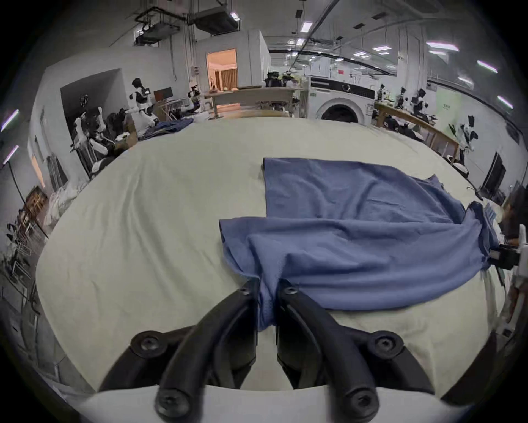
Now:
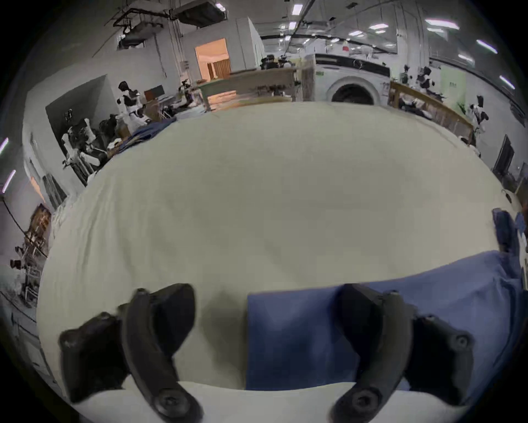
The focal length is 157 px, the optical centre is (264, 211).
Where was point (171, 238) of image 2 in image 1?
[214, 171]
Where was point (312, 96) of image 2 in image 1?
[306, 114]
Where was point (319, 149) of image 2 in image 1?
[293, 144]
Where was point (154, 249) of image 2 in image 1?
[204, 175]
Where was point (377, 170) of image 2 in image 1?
[324, 154]
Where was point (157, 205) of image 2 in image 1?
[201, 161]
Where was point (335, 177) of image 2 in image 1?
[297, 155]
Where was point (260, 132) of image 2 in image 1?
[261, 135]
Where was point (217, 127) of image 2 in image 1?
[232, 129]
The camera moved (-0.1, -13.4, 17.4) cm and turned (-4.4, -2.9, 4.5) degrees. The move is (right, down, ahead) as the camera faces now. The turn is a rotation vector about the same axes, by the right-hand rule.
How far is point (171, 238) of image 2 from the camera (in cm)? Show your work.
In image 1: (214, 171)
Lens distortion: too large to triangulate
Estimated depth ≈ 14.8 cm
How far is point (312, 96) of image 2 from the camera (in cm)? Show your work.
In image 1: (306, 114)
Lens distortion: too large to triangulate
Estimated depth ≈ 85.9 cm
